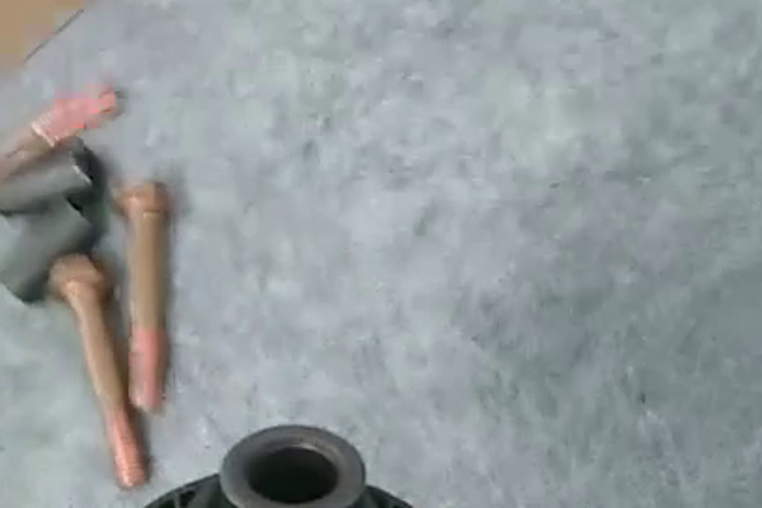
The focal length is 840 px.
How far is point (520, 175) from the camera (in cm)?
25.0
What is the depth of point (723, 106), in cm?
23.9
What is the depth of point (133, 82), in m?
0.30
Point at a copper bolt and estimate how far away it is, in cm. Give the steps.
Position in the image: (81, 281)
Opposite edges: (69, 256), (146, 474)
Span in the image = √((146 − 69)² + (474 − 256)²) = 231 px
True span ≈ 7.5 cm
Depth = focal length × true span ÷ span in the image = 840 × 7.5 ÷ 231 = 27.3 cm
